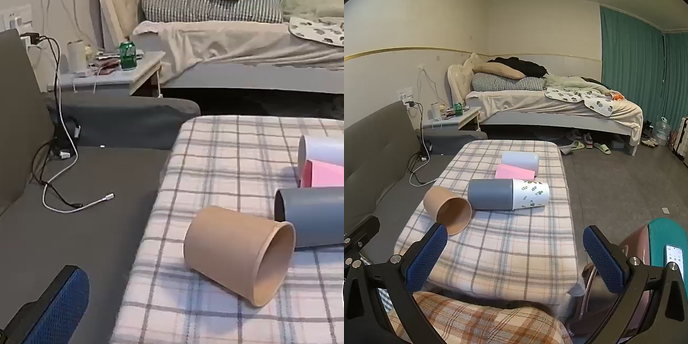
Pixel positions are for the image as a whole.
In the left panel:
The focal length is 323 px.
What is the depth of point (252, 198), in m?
0.46
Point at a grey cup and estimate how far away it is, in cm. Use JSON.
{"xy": [318, 215], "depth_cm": 34.3}
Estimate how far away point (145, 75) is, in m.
1.31
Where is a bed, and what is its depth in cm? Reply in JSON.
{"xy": [280, 47], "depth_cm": 154.8}
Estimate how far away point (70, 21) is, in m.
1.26
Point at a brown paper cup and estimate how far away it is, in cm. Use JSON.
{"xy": [239, 260], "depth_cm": 28.1}
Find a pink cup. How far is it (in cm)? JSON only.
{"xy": [336, 174], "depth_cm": 40.9}
